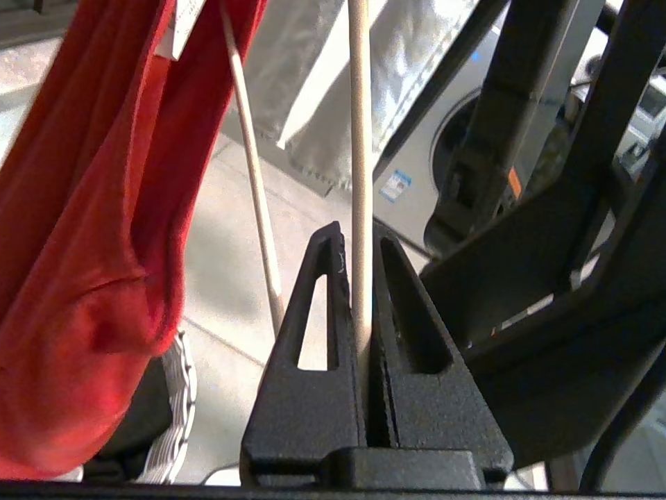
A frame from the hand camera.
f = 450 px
- measured distance the surface at (541, 256) to the surface at (603, 164): 4.5 cm
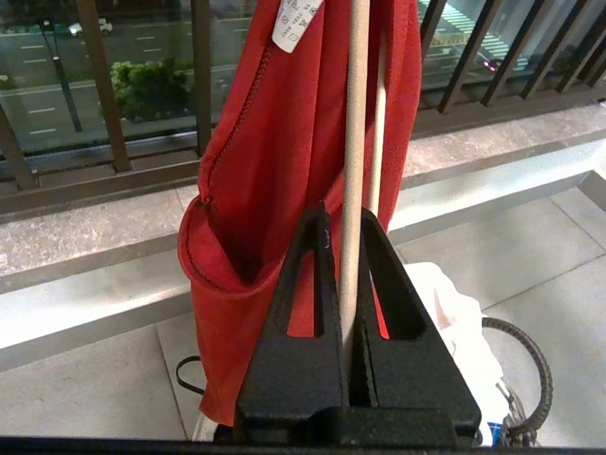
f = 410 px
- measured distance the surface at (562, 76) to the surface at (173, 110): 101.0 cm
